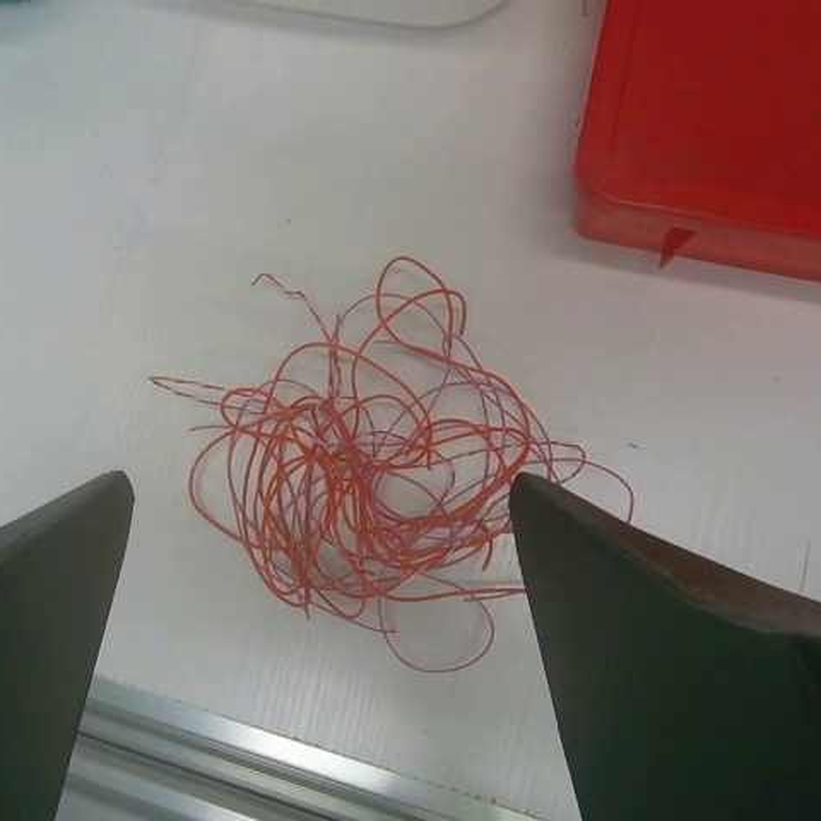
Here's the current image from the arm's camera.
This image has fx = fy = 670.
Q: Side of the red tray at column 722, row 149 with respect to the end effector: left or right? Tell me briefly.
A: Right, judging by the image.
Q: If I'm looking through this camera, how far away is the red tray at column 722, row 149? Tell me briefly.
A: Approximately 30 cm.
